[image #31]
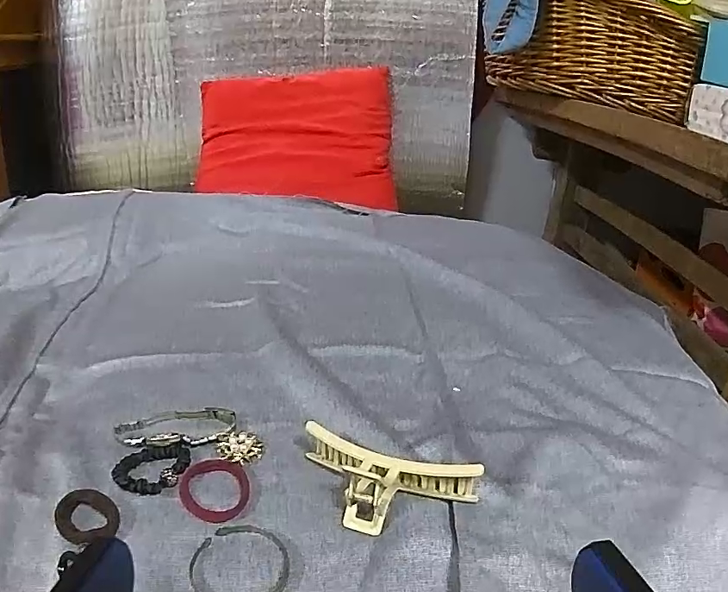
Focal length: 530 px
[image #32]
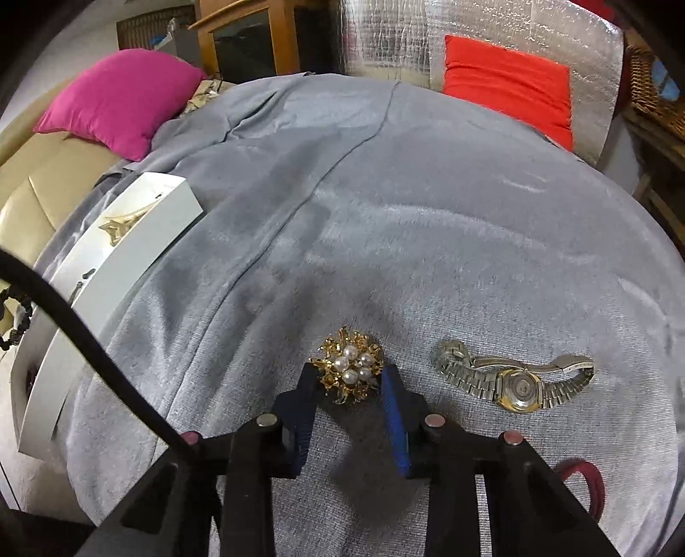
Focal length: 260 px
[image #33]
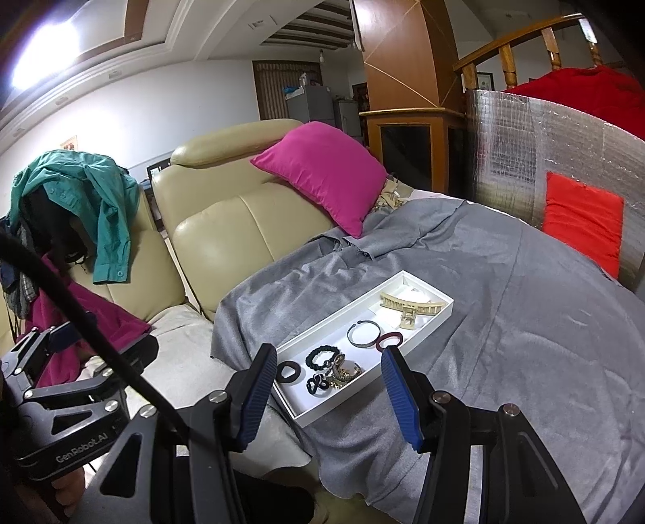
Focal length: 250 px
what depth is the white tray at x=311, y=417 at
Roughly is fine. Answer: Approximately 33 centimetres.
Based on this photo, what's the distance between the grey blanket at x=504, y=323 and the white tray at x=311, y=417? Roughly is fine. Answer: Approximately 41 centimetres.
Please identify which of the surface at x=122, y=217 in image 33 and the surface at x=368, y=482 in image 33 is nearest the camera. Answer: The surface at x=368, y=482 in image 33.
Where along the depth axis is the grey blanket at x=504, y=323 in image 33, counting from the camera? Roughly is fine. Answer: Approximately 41 centimetres.
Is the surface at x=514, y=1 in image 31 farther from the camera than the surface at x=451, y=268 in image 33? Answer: Yep.
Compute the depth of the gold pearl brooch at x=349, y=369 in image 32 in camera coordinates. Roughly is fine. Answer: Approximately 12 centimetres.
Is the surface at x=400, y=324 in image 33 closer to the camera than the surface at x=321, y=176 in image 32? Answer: Nope.
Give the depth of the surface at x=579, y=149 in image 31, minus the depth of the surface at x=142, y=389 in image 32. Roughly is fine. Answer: 105 centimetres.
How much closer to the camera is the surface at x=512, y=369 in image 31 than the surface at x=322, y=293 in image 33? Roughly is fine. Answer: 8 centimetres.
